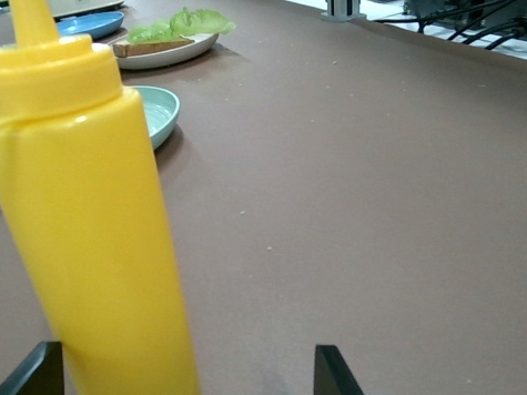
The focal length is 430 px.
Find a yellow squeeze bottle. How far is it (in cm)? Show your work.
Pixel: (91, 262)
Edge pixels: (1, 209), (157, 174)
Size in the image = sqrt((157 - 1)^2 + (209 - 174)^2) = 160 px
Actual size ≈ 4.0 cm
Depth = focal length * actual size / size in the image = 430 * 4.0 / 160 = 10.8 cm
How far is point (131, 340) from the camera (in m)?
0.130
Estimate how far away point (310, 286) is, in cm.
23.3
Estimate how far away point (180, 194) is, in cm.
33.2
